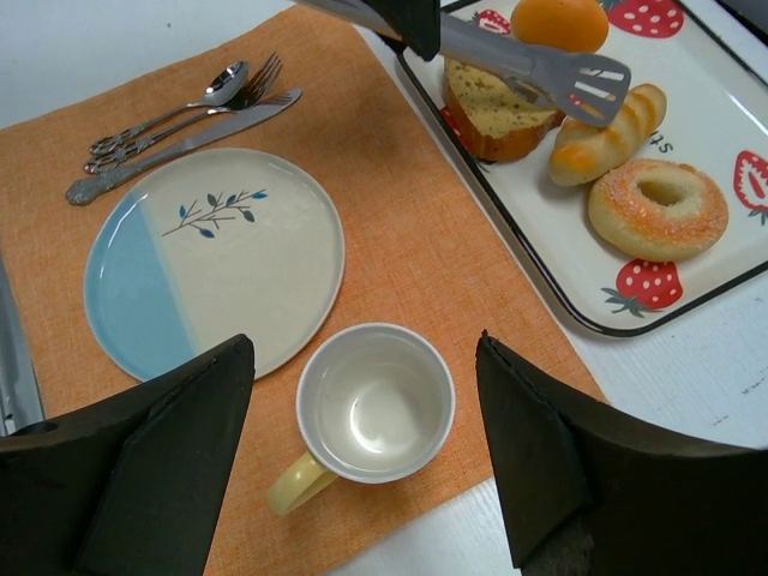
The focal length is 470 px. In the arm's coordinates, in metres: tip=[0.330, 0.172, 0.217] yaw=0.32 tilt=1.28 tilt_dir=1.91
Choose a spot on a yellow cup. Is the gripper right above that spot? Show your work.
Yellow cup: pixel (375, 402)
Spot straight below the gripper: (384, 425)
Offset right in the picture ≈ -0.007 m
Offset up in the picture ≈ 0.015 m
Picture right, in the arm's axes = (cos(yaw), sin(yaw)) = (cos(0.32), sin(0.32)) = (0.949, 0.315)
Picture up, in the arm's axes = (-sin(yaw), cos(yaw)) = (-0.315, 0.949)
Move = offset right × picture right + offset up × picture up = -0.007 × (0.949, 0.315) + 0.015 × (-0.315, 0.949) = (-0.011, 0.012) m
Goal = tip + move = (0.330, 0.172) + (-0.011, 0.012) = (0.319, 0.184) m
Distance to move = √((-0.011)² + 0.012²) = 0.016 m
Lined up (within 0.02 m)? 0.016 < 0.02, so yes
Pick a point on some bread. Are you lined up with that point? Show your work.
Bread: pixel (606, 130)
Spot straight below the gripper: (384, 425)
Offset right in the picture ≈ 0.168 m
Offset up in the picture ≈ 0.212 m
Picture right, in the arm's axes = (cos(yaw), sin(yaw)) = (cos(0.32), sin(0.32)) = (0.949, 0.315)
Picture up, in the arm's axes = (-sin(yaw), cos(yaw)) = (-0.315, 0.949)
Move = offset right × picture right + offset up × picture up = 0.168 × (0.949, 0.315) + 0.212 × (-0.315, 0.949) = (0.093, 0.254) m
Goal = tip + move = (0.330, 0.172) + (0.093, 0.254) = (0.423, 0.426) m
Distance to move = √(0.093² + 0.254²) = 0.270 m
Lined up (within 0.02 m)? 0.270 ≥ 0.02, so no
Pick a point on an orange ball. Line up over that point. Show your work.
Orange ball: pixel (558, 22)
Spot straight below the gripper: (384, 425)
Offset right in the picture ≈ 0.150 m
Offset up in the picture ≈ 0.336 m
Picture right, in the arm's axes = (cos(yaw), sin(yaw)) = (cos(0.32), sin(0.32)) = (0.949, 0.315)
Picture up, in the arm's axes = (-sin(yaw), cos(yaw)) = (-0.315, 0.949)
Move = offset right × picture right + offset up × picture up = 0.150 × (0.949, 0.315) + 0.336 × (-0.315, 0.949) = (0.037, 0.366) m
Goal = tip + move = (0.330, 0.172) + (0.037, 0.366) = (0.367, 0.538) m
Distance to move = √(0.037² + 0.366²) = 0.368 m
Lined up before moving (within 0.02 m)? 0.368 ≥ 0.02, so no
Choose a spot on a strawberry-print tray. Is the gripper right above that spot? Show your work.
Strawberry-print tray: pixel (708, 121)
Spot straight below the gripper: (384, 425)
Offset right in the picture ≈ 0.282 m
Offset up in the picture ≈ 0.259 m
Picture right, in the arm's axes = (cos(yaw), sin(yaw)) = (cos(0.32), sin(0.32)) = (0.949, 0.315)
Picture up, in the arm's axes = (-sin(yaw), cos(yaw)) = (-0.315, 0.949)
Move = offset right × picture right + offset up × picture up = 0.282 × (0.949, 0.315) + 0.259 × (-0.315, 0.949) = (0.186, 0.335) m
Goal = tip + move = (0.330, 0.172) + (0.186, 0.335) = (0.516, 0.507) m
Distance to move = √(0.186² + 0.335²) = 0.383 m
Lined up (within 0.02 m)? 0.383 ≥ 0.02, so no
